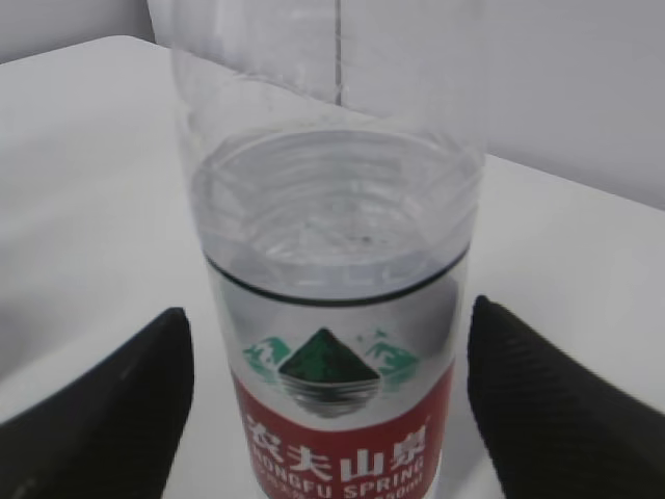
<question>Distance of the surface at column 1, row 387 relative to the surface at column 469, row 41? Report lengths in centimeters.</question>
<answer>About 36.8 centimetres, straight-line.</answer>
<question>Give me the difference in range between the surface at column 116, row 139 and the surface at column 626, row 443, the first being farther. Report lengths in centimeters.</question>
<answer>The gap is 37.4 centimetres.</answer>
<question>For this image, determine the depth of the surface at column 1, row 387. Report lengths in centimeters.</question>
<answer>About 23.4 centimetres.</answer>
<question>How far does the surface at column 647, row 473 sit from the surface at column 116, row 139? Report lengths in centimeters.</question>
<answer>approx 45.5 centimetres</answer>
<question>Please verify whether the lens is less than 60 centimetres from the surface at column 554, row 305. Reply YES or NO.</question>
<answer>YES</answer>
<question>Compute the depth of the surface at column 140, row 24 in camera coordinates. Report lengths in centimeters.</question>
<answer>About 73.6 centimetres from the camera.</answer>
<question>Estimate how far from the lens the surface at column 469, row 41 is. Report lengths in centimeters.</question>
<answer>It's roughly 39.1 centimetres from the lens.</answer>
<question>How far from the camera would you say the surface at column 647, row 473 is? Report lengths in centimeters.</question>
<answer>6.0 centimetres, roughly.</answer>
